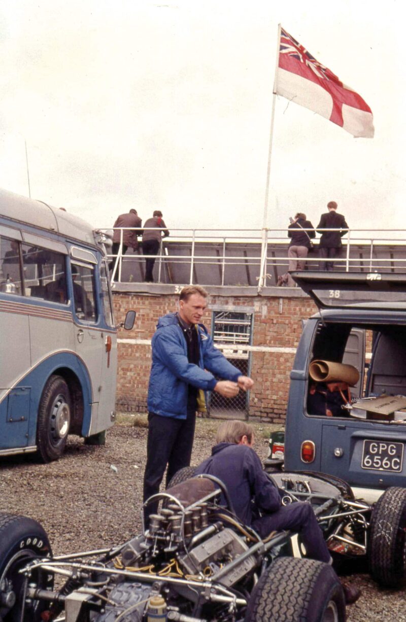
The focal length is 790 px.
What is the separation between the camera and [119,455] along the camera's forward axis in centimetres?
1066

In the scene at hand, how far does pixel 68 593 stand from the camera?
11.6ft

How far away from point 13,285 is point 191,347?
3.70 m

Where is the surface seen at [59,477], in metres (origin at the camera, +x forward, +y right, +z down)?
(8.71, -1.58, 1.83)

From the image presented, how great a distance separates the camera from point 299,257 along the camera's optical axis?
56.4 feet

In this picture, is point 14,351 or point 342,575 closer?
point 342,575

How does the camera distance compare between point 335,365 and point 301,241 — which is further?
point 301,241

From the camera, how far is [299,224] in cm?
1772

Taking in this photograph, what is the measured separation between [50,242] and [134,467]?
2926mm

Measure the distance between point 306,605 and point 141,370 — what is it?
47.3 feet

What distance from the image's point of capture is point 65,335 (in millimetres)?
9828

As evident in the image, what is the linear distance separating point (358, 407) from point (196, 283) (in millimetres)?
15046

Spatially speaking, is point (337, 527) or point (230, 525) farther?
point (337, 527)

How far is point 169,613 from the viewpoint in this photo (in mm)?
3148

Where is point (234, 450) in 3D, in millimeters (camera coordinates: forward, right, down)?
(4117, 165, 723)

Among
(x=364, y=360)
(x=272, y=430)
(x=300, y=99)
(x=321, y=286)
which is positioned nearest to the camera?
(x=321, y=286)

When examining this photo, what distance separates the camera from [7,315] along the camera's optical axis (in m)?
8.48

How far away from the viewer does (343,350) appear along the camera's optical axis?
694 centimetres

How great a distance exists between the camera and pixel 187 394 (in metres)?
5.53

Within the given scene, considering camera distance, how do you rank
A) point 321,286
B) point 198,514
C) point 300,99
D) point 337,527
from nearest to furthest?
point 198,514 < point 337,527 < point 321,286 < point 300,99

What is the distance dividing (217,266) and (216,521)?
17.6m

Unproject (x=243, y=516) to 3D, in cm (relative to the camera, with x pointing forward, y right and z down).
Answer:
(407, 21, 106)

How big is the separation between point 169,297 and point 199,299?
465 inches
